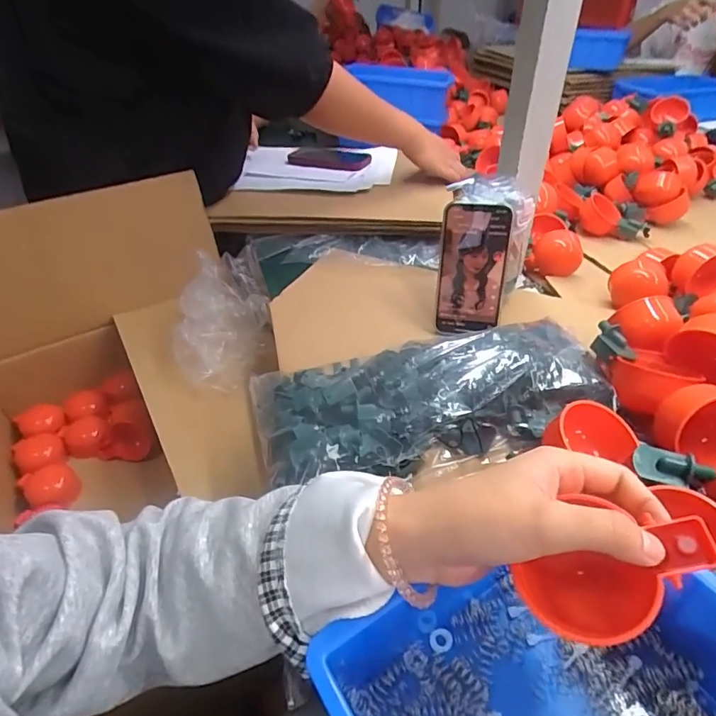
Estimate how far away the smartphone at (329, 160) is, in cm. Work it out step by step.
Edge pixels: (287, 155), (370, 163)
Real span parallel to the image plane: about 16.0 cm
Span in the image = sqrt((370 - 287)^2 + (163 - 155)^2) = 83 px
Focal length: about 470 px
Depth = focal length * real span / span in the image = 470 * 16.0 / 83 = 90.6 cm
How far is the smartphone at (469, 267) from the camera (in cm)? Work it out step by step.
Edge pixels: (478, 203), (466, 332)
Real span parallel to the image plane: about 14.1 cm
Span in the image = sqrt((478 - 466)^2 + (332 - 203)^2) = 130 px
Depth = focal length * real span / span in the image = 470 * 14.1 / 130 = 51.0 cm
